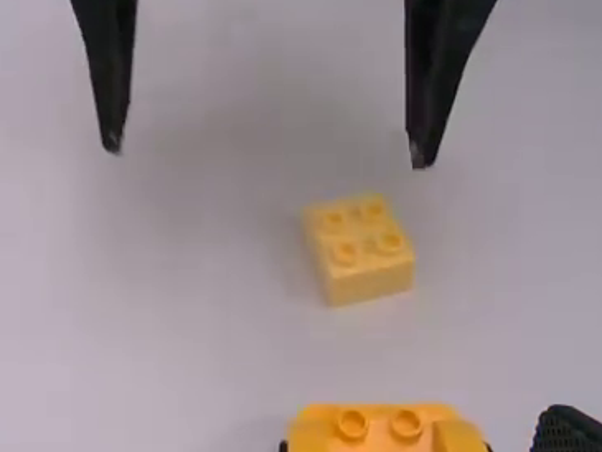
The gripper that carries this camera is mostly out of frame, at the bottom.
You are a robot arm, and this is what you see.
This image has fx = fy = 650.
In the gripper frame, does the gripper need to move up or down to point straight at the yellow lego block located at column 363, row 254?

Down.

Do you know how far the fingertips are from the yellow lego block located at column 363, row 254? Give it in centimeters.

15.6cm.

